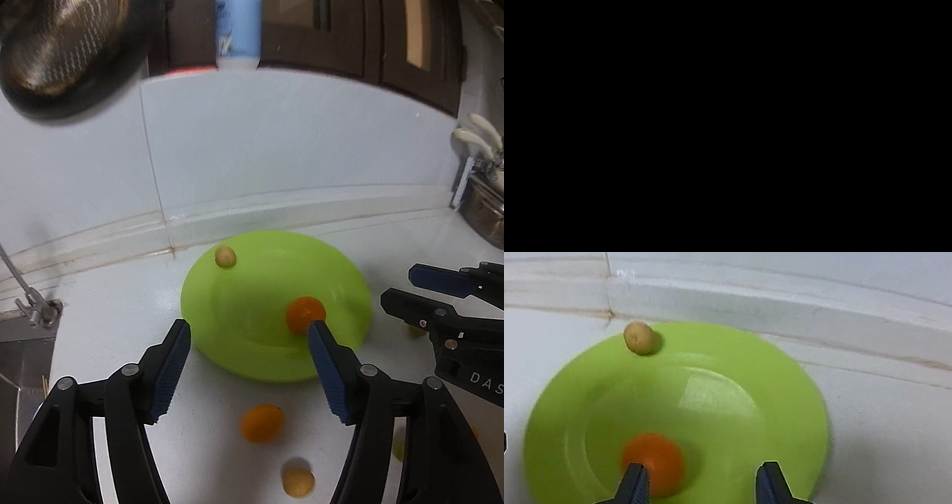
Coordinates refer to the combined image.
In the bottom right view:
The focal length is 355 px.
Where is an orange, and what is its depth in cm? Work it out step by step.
Position in the image: (657, 459)
Opposite edges: (629, 440), (682, 486)
Span in pixels = sqrt((682 - 629)^2 + (486 - 440)^2) = 70 px
Real span ≈ 4.2 cm
Distance = focal length * real span / span in pixels = 355 * 4.2 / 70 = 21.3 cm
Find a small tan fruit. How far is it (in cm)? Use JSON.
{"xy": [640, 336], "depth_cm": 30.4}
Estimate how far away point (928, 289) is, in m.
0.267
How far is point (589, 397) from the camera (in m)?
0.275
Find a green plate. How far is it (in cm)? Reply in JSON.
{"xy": [755, 396], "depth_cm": 27.1}
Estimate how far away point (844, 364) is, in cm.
30.5
